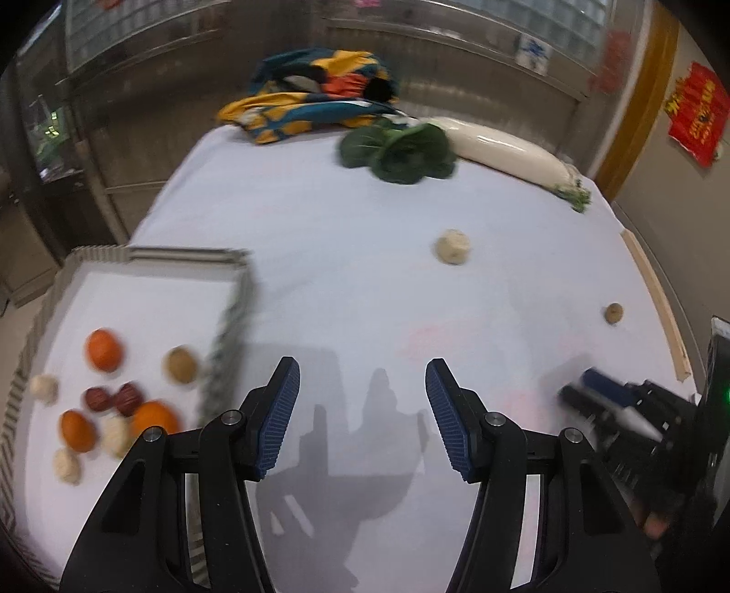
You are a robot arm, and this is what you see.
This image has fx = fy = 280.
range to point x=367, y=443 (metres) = 0.157
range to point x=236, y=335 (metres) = 0.176
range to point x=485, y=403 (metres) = 0.178
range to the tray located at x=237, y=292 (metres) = 0.173
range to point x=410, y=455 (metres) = 0.154
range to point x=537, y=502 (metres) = 0.131
